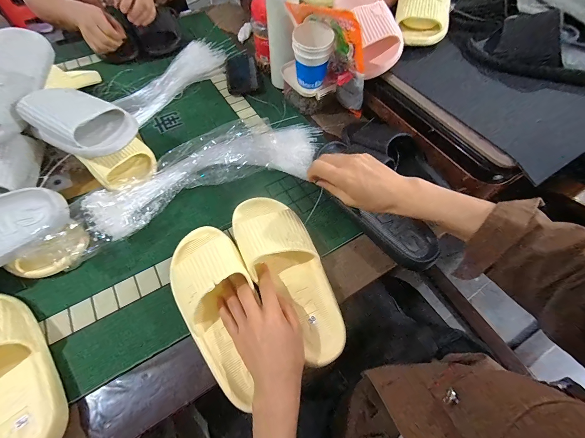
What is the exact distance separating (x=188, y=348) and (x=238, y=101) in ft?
1.731

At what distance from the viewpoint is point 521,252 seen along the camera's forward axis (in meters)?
0.293

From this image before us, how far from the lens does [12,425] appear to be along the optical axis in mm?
294

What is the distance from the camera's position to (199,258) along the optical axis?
0.368 meters

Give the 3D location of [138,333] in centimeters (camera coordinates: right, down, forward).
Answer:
(-21.1, 15.8, 36.7)

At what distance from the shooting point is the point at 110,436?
313 millimetres

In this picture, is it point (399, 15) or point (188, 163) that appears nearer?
point (188, 163)

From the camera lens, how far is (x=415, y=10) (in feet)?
1.779

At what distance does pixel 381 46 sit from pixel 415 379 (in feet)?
1.781

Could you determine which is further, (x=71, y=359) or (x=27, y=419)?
(x=71, y=359)

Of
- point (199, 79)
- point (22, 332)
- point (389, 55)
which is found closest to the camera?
point (22, 332)

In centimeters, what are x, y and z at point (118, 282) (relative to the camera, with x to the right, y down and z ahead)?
(-26.4, 9.6, 40.4)

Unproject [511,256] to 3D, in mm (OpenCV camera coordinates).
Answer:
(249, 43, 301)

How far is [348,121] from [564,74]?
0.391m

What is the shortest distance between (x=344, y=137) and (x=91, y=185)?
514mm

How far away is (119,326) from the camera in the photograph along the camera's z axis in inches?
14.61

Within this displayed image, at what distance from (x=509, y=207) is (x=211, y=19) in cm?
94.6

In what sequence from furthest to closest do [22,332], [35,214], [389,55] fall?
[389,55] > [35,214] > [22,332]

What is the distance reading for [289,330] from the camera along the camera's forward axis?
1.058ft

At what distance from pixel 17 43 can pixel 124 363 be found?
55.0 centimetres

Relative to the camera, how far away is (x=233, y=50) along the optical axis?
725mm

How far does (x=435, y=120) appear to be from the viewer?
46.3 centimetres

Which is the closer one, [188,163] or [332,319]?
[332,319]
